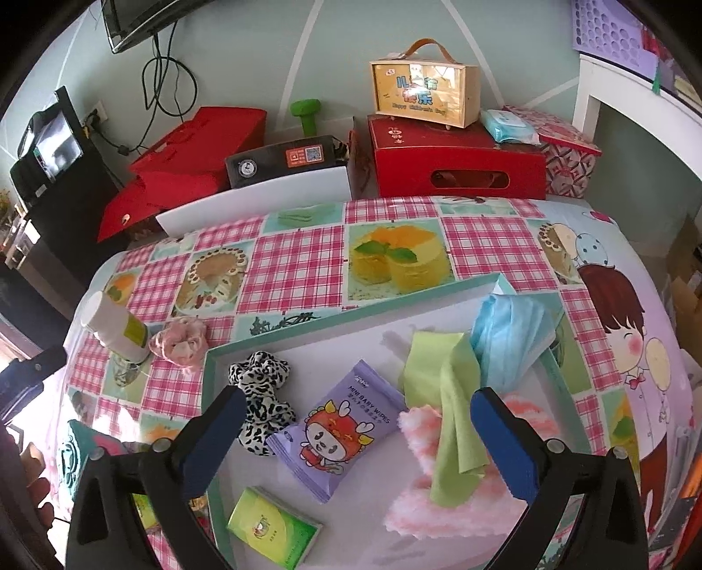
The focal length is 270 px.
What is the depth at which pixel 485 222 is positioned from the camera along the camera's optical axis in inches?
12.21

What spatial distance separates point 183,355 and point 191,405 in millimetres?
53

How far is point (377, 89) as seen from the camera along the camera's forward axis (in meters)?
0.421

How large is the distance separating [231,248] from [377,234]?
0.207 m

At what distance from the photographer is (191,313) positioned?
29.9 cm

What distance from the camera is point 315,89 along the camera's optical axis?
48.2cm

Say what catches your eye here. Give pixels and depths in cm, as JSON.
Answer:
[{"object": "wooden case", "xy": [424, 92], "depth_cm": 37.7}, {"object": "black box", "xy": [281, 160], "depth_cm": 37.0}, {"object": "green tissue pack", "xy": [274, 531], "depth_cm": 13.8}, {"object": "teal-rimmed white tray", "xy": [352, 315], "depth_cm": 23.4}, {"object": "green cloth", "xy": [443, 395], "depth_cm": 16.1}, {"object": "leopard scrunchie", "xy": [263, 395], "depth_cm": 19.1}]

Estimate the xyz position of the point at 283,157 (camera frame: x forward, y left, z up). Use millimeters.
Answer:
(366, 115, 240)

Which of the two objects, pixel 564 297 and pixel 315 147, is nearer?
pixel 564 297

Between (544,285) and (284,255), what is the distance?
31.3 centimetres

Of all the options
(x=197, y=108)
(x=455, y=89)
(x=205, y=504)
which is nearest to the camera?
(x=205, y=504)

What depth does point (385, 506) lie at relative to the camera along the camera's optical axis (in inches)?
6.36

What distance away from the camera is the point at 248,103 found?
0.494m

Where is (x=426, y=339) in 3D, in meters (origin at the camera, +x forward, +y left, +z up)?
(0.223, -0.060, -0.026)

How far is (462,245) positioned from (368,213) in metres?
0.130

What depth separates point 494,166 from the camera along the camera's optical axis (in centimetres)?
38.1

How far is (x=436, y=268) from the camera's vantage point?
0.281 meters

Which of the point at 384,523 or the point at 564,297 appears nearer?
the point at 384,523
